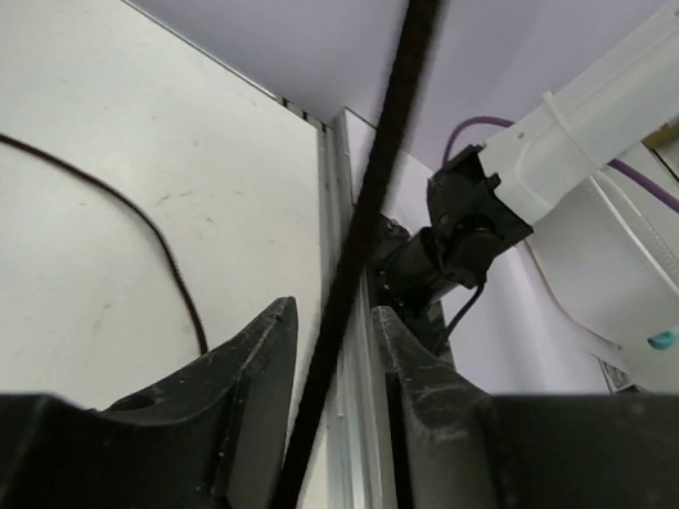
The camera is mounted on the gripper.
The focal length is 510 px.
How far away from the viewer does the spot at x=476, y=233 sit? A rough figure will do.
392 mm
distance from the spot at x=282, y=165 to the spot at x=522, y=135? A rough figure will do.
225 mm
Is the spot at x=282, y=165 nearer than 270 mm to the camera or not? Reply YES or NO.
NO
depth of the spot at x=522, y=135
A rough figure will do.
378 mm
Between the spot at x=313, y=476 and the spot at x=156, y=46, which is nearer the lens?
the spot at x=313, y=476
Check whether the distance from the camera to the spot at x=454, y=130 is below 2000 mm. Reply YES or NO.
YES
